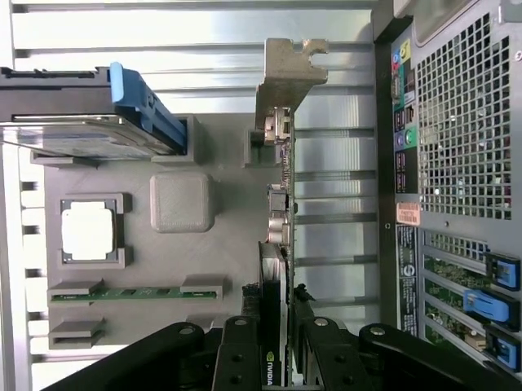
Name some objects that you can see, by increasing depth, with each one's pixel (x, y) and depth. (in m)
- hard drive: [110, 112]; 0.138 m
- green memory module: [101, 294]; 0.270 m

